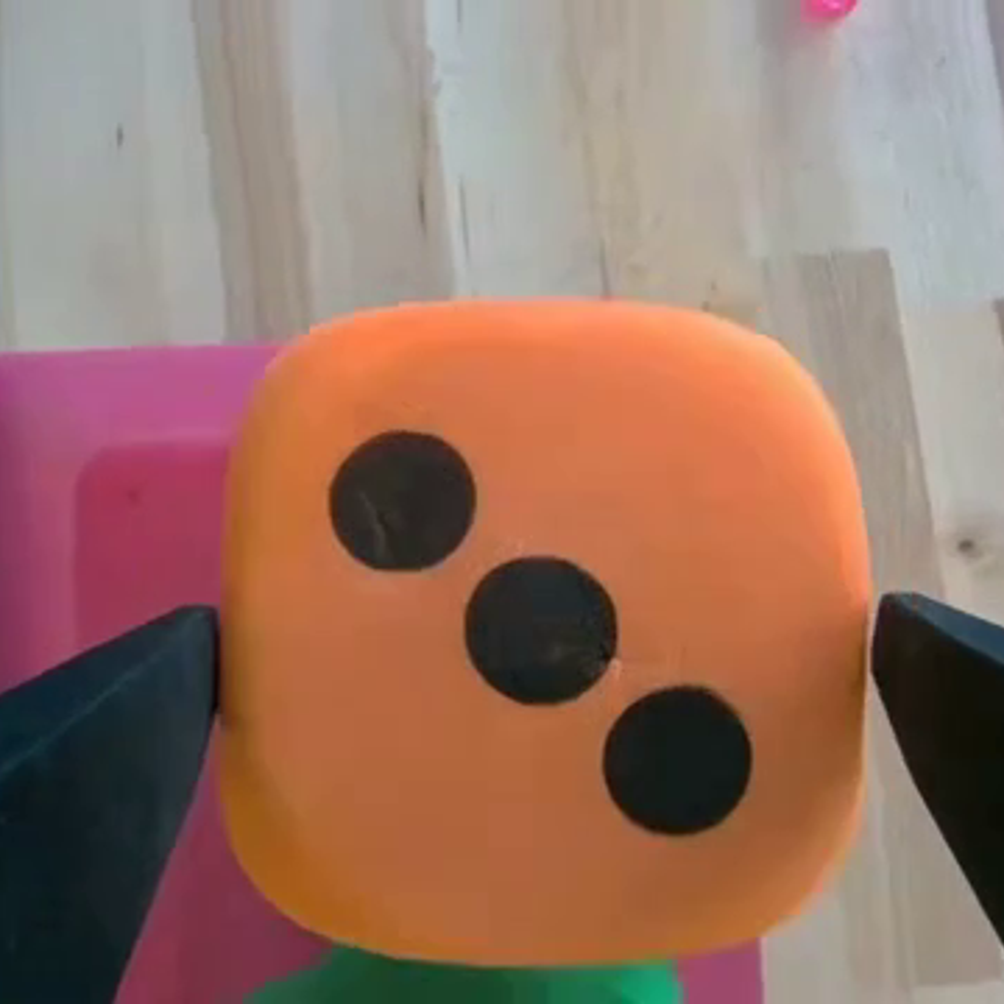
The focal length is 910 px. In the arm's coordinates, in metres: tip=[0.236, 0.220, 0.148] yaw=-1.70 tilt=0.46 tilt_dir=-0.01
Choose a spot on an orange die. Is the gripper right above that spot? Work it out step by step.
Orange die: at (539, 648)
Going straight down, the gripper lands at: (572, 649)
Error right in the picture ≈ -0.004 m
Error up in the picture ≈ 0.000 m
Picture right, in the arm's axes = (cos(yaw), sin(yaw)) = (cos(-1.70), sin(-1.70)) = (-0.129, -0.992)
Picture up, in the arm's axes = (-sin(yaw), cos(yaw)) = (0.992, -0.129)
Move = error right × picture right + error up × picture up = -0.004 × (-0.129, -0.992) + 0.000 × (0.992, -0.129) = (0.001, 0.004) m
Target = tip + move = (0.236, 0.220) + (0.001, 0.004) = (0.237, 0.224) m
Distance to move = √(0.001² + 0.004²) = 0.004 m
Lined up (within 0.02 m)? 0.004 < 0.02, so yes
